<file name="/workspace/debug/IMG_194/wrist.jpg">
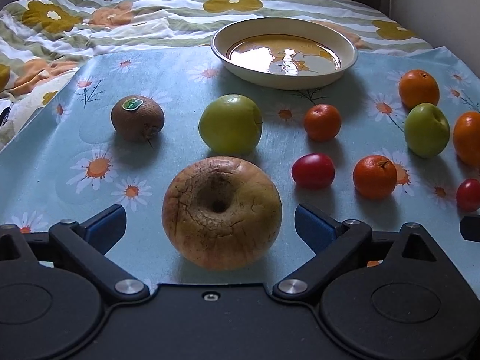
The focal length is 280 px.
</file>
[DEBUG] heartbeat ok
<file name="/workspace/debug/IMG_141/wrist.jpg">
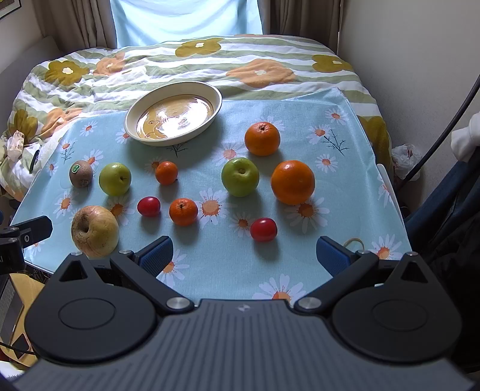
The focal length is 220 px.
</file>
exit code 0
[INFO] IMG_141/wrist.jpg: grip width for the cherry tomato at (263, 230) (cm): 3.4
